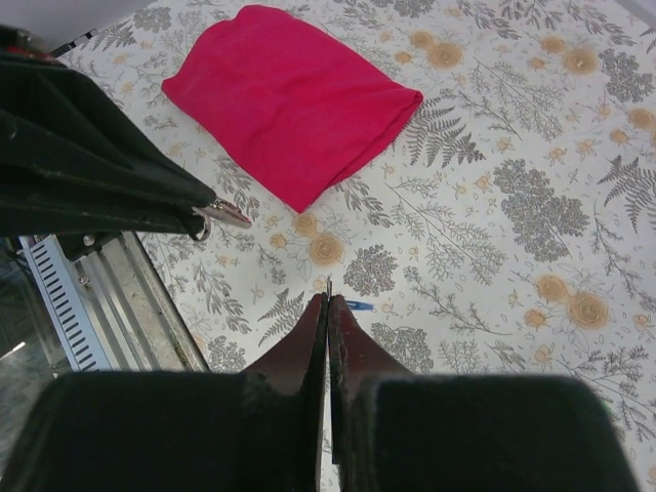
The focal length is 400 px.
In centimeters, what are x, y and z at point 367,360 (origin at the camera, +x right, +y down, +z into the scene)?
(0.8, 2.3, 8.4)

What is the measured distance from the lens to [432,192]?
477 mm

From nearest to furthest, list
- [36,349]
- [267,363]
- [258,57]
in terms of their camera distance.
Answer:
[267,363], [36,349], [258,57]

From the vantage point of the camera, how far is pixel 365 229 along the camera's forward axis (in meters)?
0.47

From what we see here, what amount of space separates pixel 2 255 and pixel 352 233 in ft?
1.47

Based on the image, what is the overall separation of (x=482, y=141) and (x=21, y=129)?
47.3cm

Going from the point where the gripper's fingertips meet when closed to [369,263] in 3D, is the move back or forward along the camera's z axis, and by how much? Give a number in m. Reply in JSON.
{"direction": "forward", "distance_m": 0.308}

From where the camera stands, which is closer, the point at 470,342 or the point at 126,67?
the point at 470,342

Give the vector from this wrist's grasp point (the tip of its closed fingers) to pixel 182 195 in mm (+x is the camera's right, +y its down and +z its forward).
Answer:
(-61, -41, 16)

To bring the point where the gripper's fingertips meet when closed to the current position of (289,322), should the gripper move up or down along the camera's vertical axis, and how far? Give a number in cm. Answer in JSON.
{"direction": "down", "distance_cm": 6.1}

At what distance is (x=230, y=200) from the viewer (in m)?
0.50

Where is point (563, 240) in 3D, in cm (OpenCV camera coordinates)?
(25.8, -1.1, 44.4)

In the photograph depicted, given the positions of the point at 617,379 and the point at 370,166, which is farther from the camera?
the point at 370,166

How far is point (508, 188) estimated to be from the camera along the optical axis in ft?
1.54

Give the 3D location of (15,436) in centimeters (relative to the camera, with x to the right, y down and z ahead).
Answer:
(-34.5, 20.3, 43.5)

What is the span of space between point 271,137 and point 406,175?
0.17m

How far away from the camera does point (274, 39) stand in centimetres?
53.8

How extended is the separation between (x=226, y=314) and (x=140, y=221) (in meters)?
0.31

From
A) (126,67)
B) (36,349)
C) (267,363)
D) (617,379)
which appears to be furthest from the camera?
(126,67)

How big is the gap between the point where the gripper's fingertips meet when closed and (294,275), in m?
0.32

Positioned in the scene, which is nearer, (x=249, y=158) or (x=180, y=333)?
(x=180, y=333)

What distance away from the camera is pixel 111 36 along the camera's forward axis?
0.61 metres

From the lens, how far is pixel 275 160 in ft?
1.62

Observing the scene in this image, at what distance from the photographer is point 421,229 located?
464mm

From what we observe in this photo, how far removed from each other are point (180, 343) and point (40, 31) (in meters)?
0.57

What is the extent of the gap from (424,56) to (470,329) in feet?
1.20

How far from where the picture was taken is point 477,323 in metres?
0.43
